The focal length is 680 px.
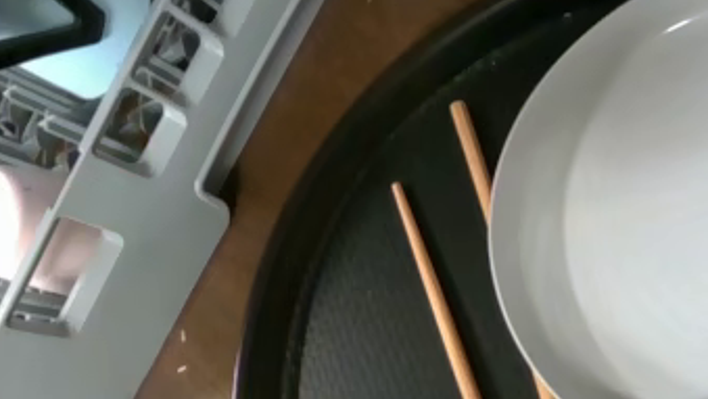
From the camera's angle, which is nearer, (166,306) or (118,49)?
(118,49)

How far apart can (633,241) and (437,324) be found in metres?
0.086

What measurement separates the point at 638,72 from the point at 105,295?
268 mm

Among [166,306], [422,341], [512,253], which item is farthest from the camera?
[166,306]

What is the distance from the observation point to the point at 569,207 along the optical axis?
28.3cm

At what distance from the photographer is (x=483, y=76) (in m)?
0.323

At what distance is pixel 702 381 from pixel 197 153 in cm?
24.4

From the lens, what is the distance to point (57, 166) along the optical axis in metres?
0.457

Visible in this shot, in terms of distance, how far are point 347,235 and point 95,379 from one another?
6.45 inches

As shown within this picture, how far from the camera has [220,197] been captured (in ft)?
1.292

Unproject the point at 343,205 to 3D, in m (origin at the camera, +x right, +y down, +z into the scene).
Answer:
(-0.006, 0.003, 0.344)

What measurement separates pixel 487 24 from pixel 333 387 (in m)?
0.181

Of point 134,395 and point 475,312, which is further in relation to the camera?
point 134,395

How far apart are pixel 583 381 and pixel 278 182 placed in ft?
0.621

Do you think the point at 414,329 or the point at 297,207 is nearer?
the point at 414,329

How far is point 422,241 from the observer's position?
314mm

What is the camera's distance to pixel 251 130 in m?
0.393

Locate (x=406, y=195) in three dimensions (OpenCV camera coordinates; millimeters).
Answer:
(24, -2, 327)

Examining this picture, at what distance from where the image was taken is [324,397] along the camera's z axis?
0.319 meters

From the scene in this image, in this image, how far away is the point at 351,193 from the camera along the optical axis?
34.3 centimetres

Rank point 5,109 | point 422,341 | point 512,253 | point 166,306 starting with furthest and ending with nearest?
point 5,109
point 166,306
point 422,341
point 512,253

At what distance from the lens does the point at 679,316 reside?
0.827ft

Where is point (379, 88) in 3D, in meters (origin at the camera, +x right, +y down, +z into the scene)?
(0.011, -0.053, 0.332)
